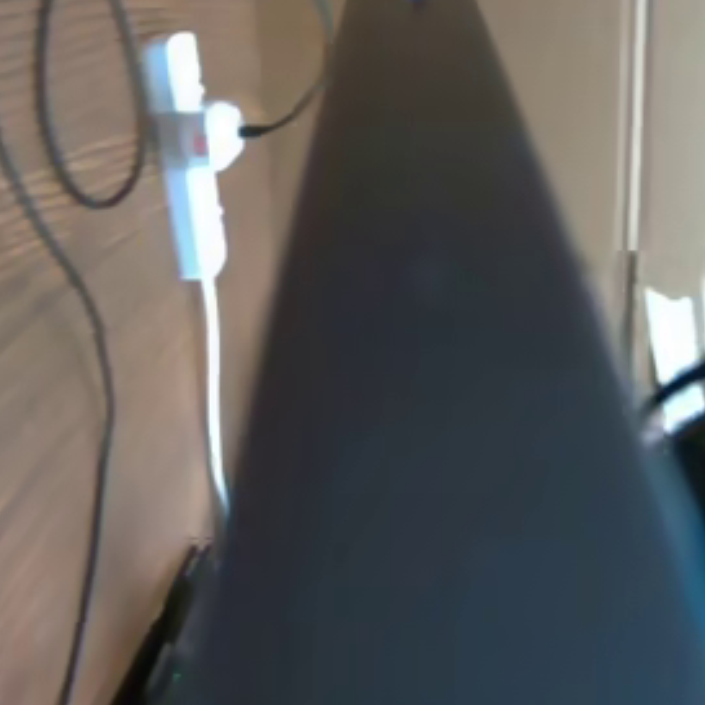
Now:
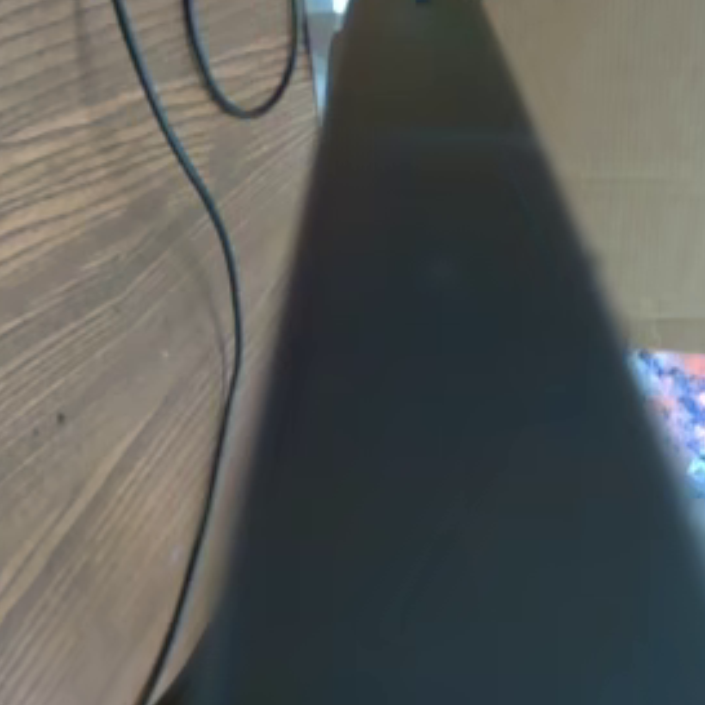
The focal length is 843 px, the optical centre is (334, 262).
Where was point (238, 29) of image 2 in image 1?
[91, 127]
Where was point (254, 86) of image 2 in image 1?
[107, 179]
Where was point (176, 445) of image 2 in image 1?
[40, 520]
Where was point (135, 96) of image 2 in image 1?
out of view
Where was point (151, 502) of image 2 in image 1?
[16, 576]
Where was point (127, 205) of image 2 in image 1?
out of view
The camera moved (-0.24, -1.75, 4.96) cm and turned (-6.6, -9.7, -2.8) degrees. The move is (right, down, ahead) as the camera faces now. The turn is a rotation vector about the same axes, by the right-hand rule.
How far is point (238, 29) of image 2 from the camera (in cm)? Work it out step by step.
Match in image 1: (91, 127)
Lens distortion: small
With the camera's turn undone = (91, 127) rotated by (6.6, 9.7, 2.8) degrees = (245, 23)
Shift in x = 245 - 238 = 7 px, too small to triangulate
Depth ≈ 51.6 cm
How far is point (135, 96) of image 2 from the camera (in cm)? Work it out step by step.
Match in image 1: out of view, so can't triangulate
Depth ≈ 41.3 cm
